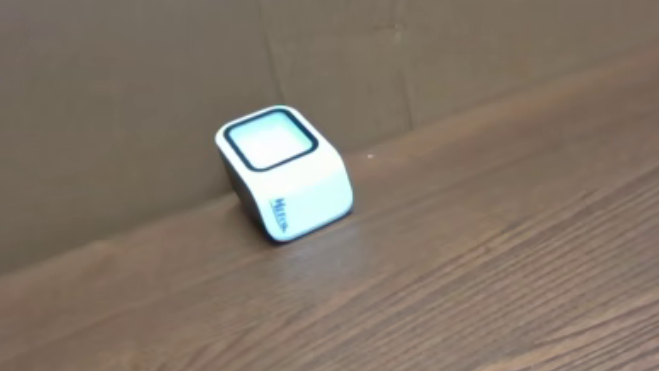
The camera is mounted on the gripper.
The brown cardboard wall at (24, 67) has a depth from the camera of 53.6cm.
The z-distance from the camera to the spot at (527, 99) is 68.5cm.
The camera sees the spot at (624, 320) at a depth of 32.9cm.
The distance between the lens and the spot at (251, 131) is 53.9cm.
